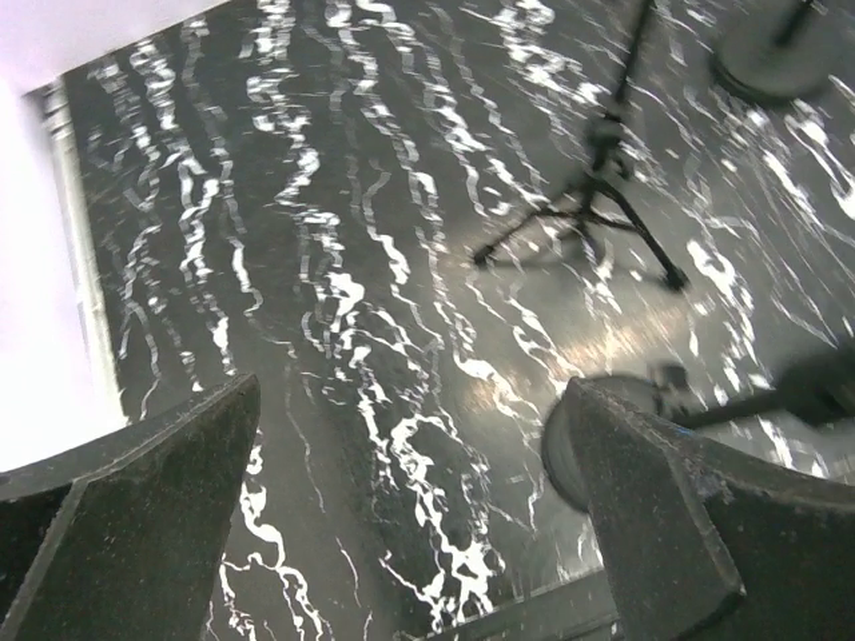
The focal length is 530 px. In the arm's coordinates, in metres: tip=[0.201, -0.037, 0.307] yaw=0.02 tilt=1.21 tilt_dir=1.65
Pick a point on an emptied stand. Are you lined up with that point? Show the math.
Emptied stand: pixel (612, 166)
Where the gripper would land if it went straight down: (462, 464)
Offset right in the image ≈ 0.120 m
Offset up in the image ≈ 0.210 m
Image right, in the arm's axes = (cos(yaw), sin(yaw)) = (cos(0.02), sin(0.02)) = (1.000, 0.020)
Image up, in the arm's axes = (-sin(yaw), cos(yaw)) = (-0.020, 1.000)
Move = offset right × image right + offset up × image up = 0.120 × (1.000, 0.020) + 0.210 × (-0.020, 1.000) = (0.116, 0.212) m
Target = tip + move = (0.201, -0.037) + (0.116, 0.212) = (0.317, 0.175) m
Distance to move = √(0.116² + 0.212²) = 0.242 m
Lined up (within 0.02 m)? 0.242 ≥ 0.02, so no
